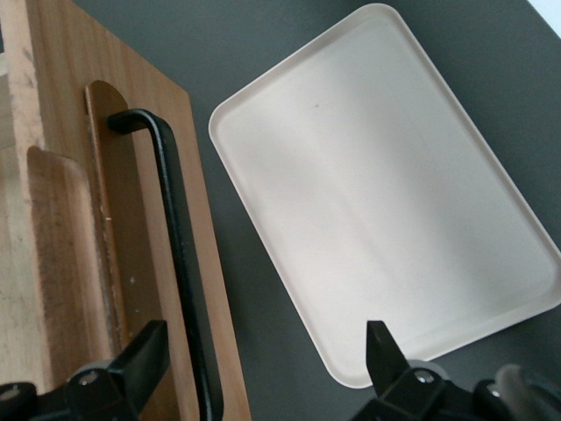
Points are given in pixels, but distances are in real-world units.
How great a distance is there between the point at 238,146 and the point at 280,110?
7.1 cm

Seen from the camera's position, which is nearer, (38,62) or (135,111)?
(38,62)

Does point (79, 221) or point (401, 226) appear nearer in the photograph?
point (79, 221)

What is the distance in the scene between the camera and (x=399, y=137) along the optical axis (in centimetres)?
39.2

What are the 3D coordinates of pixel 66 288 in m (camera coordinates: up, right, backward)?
(-0.030, -0.083, -0.127)

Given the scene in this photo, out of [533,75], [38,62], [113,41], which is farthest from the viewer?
[533,75]

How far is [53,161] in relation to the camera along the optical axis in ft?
0.438

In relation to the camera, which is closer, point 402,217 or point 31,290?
point 31,290

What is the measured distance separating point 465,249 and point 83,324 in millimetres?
364

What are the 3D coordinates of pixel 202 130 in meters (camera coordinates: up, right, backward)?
(0.110, -0.111, -0.458)

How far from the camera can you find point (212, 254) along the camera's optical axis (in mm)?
237

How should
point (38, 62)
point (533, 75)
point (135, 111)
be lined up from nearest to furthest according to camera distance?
point (38, 62) < point (135, 111) < point (533, 75)

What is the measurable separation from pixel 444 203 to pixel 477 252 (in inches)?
2.46

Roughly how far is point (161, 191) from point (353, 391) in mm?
347

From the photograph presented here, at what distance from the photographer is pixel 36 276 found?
119 mm

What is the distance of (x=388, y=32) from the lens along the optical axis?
0.402m

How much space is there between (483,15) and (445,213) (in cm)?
22.8

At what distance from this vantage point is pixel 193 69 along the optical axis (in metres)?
0.468

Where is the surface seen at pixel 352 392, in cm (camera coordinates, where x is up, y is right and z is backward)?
(-21.0, 7.9, -38.8)

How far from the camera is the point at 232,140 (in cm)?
44.6

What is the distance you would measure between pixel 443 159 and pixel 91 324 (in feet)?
1.210

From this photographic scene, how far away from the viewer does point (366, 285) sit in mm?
391

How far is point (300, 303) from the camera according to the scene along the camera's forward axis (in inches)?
16.13
